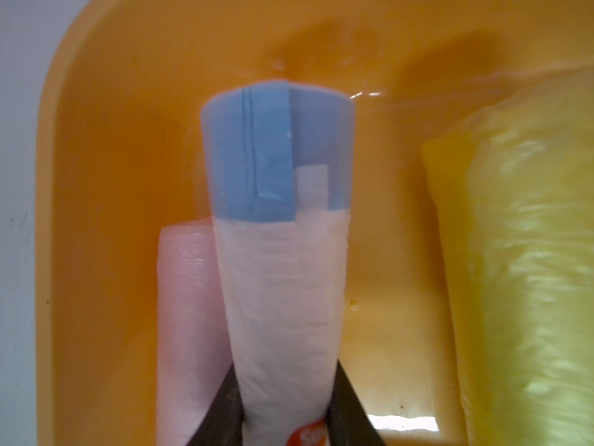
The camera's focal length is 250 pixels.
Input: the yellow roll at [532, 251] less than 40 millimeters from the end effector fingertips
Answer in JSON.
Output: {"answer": false}
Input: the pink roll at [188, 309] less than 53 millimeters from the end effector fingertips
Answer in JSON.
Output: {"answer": true}
